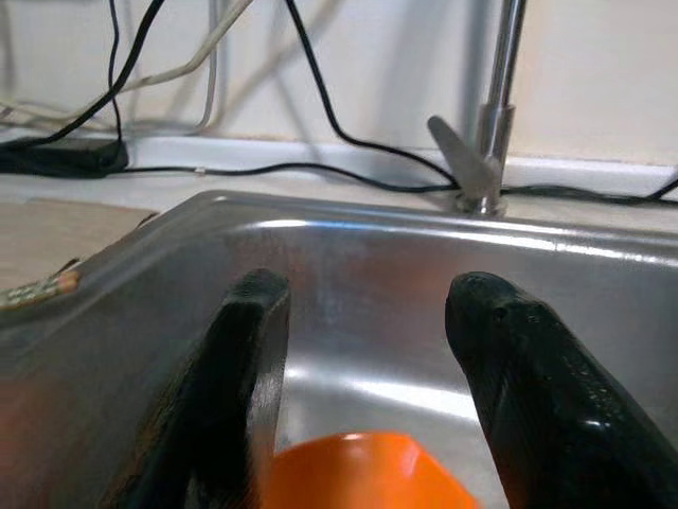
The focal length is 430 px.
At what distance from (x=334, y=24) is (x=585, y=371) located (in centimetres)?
40.4

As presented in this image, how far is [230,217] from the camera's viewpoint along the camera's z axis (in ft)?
1.20

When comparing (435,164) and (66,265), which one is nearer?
(66,265)

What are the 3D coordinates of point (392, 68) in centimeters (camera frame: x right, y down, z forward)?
(5.6, -16.8, 39.7)

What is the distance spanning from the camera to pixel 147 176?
464 millimetres

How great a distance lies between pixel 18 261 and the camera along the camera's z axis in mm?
291

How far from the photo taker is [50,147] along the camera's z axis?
46.5cm

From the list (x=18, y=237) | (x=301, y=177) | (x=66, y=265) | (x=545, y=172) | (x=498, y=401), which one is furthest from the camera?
(x=301, y=177)

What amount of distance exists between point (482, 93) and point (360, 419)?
1.033ft

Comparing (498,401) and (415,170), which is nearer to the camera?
(498,401)

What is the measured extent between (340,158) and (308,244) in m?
0.12

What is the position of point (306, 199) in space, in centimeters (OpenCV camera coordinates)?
(-2.5, -4.4, 39.1)

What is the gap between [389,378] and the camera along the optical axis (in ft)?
1.30

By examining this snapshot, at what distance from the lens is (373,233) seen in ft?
1.16

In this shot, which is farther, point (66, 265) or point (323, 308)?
point (323, 308)

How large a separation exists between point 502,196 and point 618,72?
0.13 metres

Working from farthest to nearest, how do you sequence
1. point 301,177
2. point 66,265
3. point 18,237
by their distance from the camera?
1. point 301,177
2. point 18,237
3. point 66,265

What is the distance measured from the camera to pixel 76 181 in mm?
457

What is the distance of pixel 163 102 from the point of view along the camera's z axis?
0.48 metres

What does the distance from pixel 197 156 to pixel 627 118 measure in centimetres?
42.2

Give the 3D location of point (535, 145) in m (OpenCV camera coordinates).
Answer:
(0.187, -0.094, 0.388)

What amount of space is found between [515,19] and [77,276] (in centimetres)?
32.5

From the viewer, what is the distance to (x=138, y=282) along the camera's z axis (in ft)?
0.96
